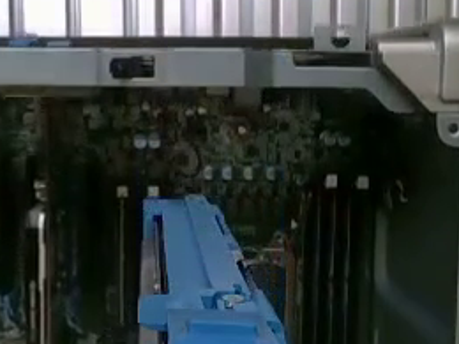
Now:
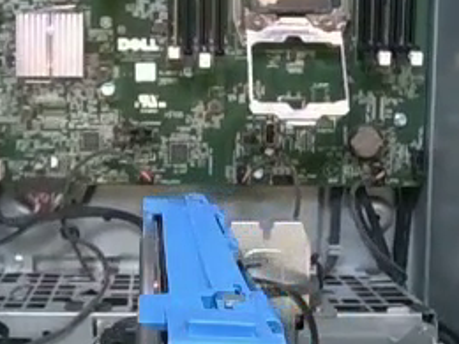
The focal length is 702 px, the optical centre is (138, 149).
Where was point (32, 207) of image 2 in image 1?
out of view
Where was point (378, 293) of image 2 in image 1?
out of view
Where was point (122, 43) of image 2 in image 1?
out of view
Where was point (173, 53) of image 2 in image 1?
out of view
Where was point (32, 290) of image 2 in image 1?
out of view
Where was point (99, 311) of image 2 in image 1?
out of view
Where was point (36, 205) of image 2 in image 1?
out of view
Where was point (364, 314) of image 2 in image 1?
out of view
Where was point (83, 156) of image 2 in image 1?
out of view
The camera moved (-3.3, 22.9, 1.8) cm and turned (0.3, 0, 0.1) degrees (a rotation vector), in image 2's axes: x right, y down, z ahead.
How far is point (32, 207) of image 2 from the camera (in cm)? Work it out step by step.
Match in image 1: out of view, so can't triangulate
Depth ~ 48.0 cm
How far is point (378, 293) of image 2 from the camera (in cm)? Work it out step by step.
Match in image 1: out of view, so can't triangulate
Depth ~ 44.1 cm
